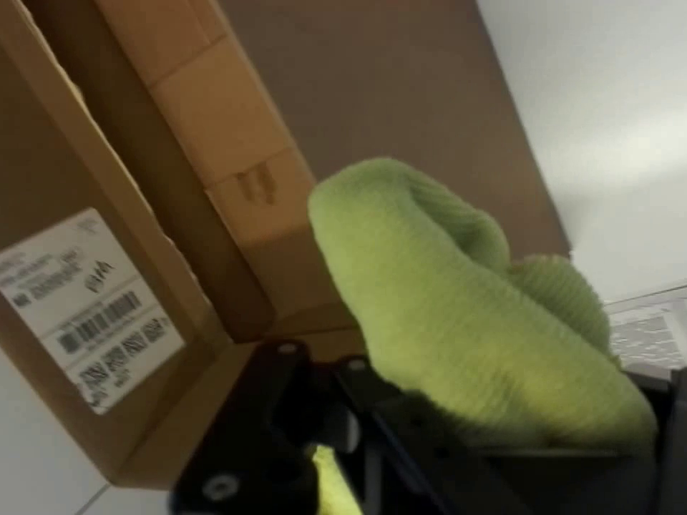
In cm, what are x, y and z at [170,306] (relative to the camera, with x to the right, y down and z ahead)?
(-17.4, 5.0, 54.5)

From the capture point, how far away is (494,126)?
1.196ft

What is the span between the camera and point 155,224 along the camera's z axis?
1.795 ft

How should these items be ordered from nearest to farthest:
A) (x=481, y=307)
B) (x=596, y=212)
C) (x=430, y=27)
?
1. (x=481, y=307)
2. (x=430, y=27)
3. (x=596, y=212)

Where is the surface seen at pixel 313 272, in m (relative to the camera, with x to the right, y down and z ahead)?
(-0.033, 0.016, 0.579)

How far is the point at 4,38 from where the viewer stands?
0.460 meters

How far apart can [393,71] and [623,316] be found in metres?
0.320

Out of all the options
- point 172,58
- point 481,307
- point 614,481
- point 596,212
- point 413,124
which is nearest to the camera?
point 614,481

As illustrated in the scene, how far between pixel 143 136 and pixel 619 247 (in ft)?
1.533

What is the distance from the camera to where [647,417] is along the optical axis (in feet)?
0.315

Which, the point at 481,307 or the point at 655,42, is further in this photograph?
the point at 655,42

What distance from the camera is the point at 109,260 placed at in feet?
1.649

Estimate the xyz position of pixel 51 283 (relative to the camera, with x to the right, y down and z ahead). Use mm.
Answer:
(-246, 22, 462)

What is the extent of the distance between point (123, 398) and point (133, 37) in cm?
34.7

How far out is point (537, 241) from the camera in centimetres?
38.4

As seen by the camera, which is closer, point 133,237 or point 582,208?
point 582,208

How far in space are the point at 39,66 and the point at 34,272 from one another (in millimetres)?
181

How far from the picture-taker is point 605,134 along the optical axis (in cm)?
38.4

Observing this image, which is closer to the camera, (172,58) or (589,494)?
(589,494)

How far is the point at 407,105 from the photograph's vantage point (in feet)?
0.893

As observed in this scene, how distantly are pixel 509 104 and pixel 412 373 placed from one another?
0.343 m

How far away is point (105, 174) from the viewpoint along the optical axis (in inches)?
20.15

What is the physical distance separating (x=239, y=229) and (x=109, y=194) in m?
0.139
